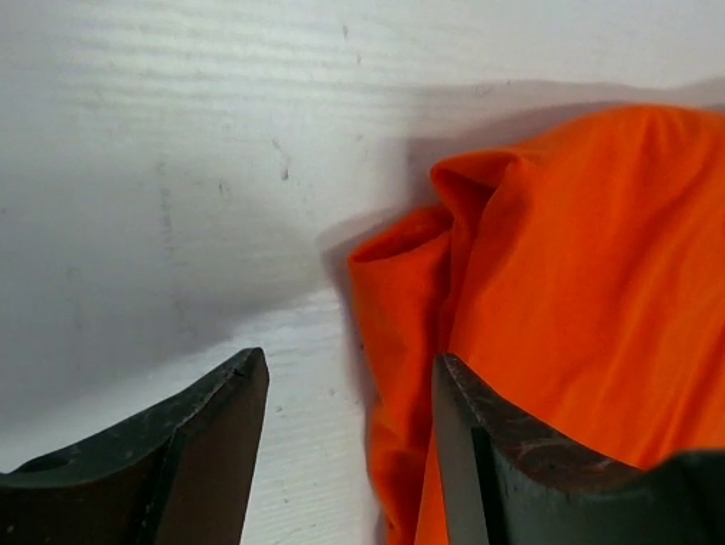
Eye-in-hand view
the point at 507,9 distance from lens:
17 centimeters
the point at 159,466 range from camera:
8 centimeters
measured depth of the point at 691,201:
21 centimeters
